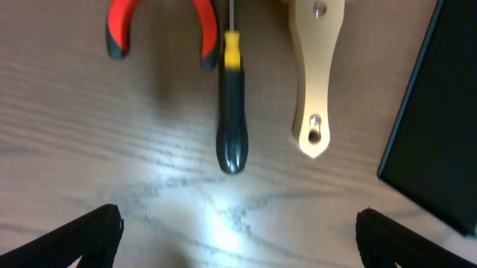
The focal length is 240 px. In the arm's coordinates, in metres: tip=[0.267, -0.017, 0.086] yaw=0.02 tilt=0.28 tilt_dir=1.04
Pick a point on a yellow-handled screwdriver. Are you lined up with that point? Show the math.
Yellow-handled screwdriver: at (232, 135)
Where the gripper would land: (223, 157)
Offset right in the picture ≈ 0.006 m
Offset up in the picture ≈ 0.016 m
Picture right, in the arm's axes = (cos(yaw), sin(yaw)) = (cos(0.02), sin(0.02)) = (1.000, 0.020)
Picture up, in the arm's axes = (-sin(yaw), cos(yaw)) = (-0.020, 1.000)
Move = offset right · picture right + offset up · picture up = 0.006 · (1.000, 0.020) + 0.016 · (-0.020, 1.000) = (0.006, 0.016) m
Target = tip + move = (0.267, -0.017) + (0.006, 0.016) = (0.273, -0.001) m
Distance to move = √(0.006² + 0.016²) = 0.017 m
Lined up (within 0.02 m)? 0.017 < 0.02, so yes
